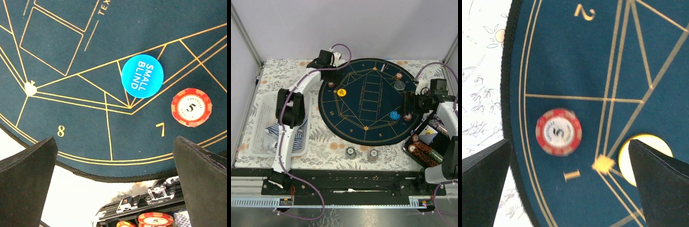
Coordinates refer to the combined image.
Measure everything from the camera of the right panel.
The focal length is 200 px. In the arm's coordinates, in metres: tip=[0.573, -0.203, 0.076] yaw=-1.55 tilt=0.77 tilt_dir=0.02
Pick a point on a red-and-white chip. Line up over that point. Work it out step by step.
Red-and-white chip: pixel (558, 132)
Spot straight below the gripper: (571, 133)
Offset right in the picture ≈ -0.011 m
Offset up in the picture ≈ 0.001 m
Picture right, in the arm's axes = (cos(yaw), sin(yaw)) = (cos(-1.55), sin(-1.55)) = (0.021, -1.000)
Picture up, in the arm's axes = (-sin(yaw), cos(yaw)) = (1.000, 0.021)
Move = offset right × picture right + offset up × picture up = -0.011 × (0.021, -1.000) + 0.001 × (1.000, 0.021) = (0.001, 0.011) m
Goal = tip + move = (0.573, -0.203) + (0.001, 0.011) = (0.574, -0.192) m
Distance to move = √(0.001² + 0.011²) = 0.011 m
Lined up before moving (within 0.02 m)? 0.011 < 0.02, so yes
